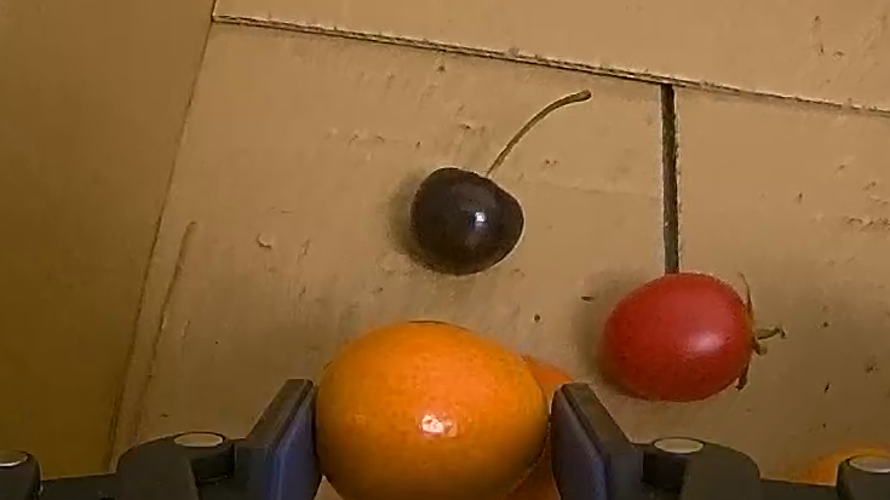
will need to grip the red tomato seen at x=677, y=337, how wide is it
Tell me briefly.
Around 3.6 centimeters, I'd say.

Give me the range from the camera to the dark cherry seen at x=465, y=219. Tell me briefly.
Somewhere near 21.3 centimeters.

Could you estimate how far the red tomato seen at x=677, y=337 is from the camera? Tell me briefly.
Depth: 19.6 centimeters.

